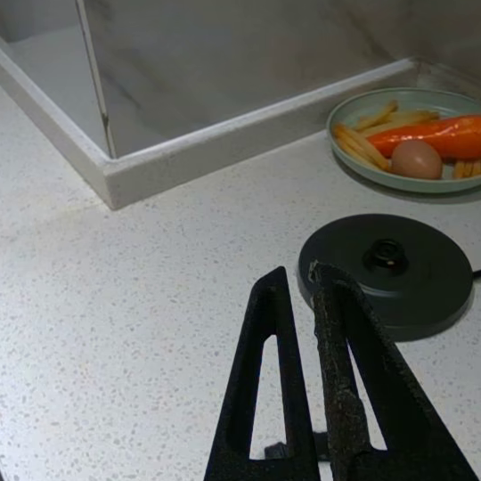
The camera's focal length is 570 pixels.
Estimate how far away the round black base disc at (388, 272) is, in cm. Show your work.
Real span: about 14.0 cm
Edges: (309, 238), (466, 306)
Span in the image = sqrt((466 - 309)^2 + (306 - 238)^2) = 171 px
Distance from the camera = focal length * real span / span in the image = 570 * 14.0 / 171 = 46.7 cm
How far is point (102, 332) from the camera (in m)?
0.442
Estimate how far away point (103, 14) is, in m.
0.457
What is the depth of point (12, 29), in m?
0.642
